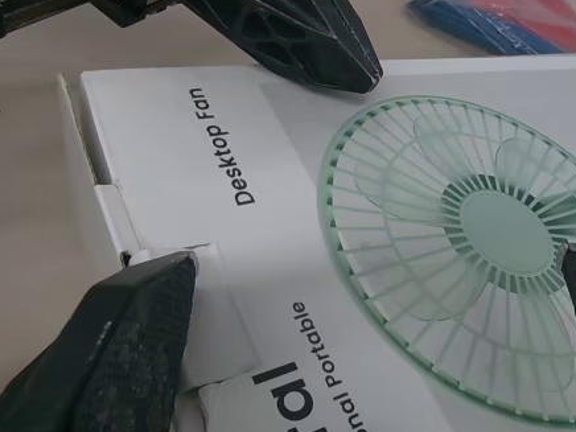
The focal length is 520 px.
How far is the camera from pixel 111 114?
0.442 ft

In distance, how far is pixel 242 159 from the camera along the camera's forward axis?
0.446ft

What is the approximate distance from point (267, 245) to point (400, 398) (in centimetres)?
4.4

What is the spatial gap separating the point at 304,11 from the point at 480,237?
79mm

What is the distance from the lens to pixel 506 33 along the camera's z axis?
364 mm

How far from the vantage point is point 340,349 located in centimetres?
10.9

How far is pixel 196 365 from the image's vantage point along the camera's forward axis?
0.100m

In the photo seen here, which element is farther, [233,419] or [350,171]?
[350,171]

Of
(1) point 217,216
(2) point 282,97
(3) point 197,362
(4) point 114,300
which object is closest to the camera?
(4) point 114,300

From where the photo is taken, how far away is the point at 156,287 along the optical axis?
0.282 ft

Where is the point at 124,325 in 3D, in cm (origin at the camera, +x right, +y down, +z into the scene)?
(-2.2, 1.5, 7.3)

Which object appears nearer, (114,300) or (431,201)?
(114,300)

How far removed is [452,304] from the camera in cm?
12.2

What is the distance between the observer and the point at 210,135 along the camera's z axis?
0.138 meters

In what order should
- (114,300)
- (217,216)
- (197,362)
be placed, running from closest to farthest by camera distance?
(114,300) < (197,362) < (217,216)

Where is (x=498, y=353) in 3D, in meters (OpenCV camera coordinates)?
(0.049, 0.032, 0.117)

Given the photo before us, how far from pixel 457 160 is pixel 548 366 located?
0.066 meters

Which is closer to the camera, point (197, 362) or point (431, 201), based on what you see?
point (197, 362)

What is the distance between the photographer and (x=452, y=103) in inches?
6.84

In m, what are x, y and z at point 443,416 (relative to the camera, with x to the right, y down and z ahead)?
(0.032, 0.041, 0.104)

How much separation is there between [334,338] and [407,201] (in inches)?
1.90

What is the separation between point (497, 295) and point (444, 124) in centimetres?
6.3
